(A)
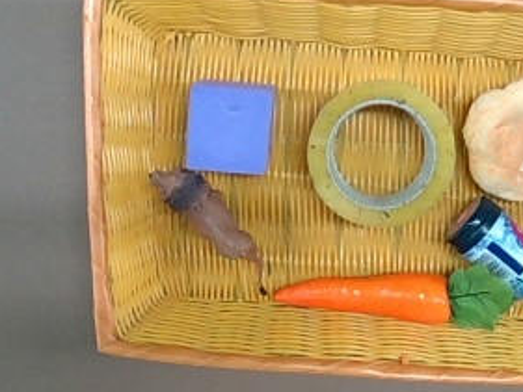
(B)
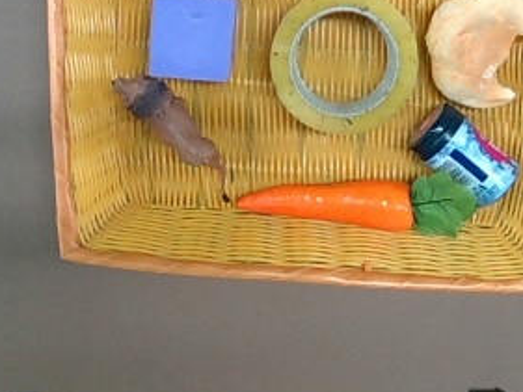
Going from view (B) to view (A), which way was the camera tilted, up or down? Up.
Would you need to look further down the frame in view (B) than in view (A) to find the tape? No.
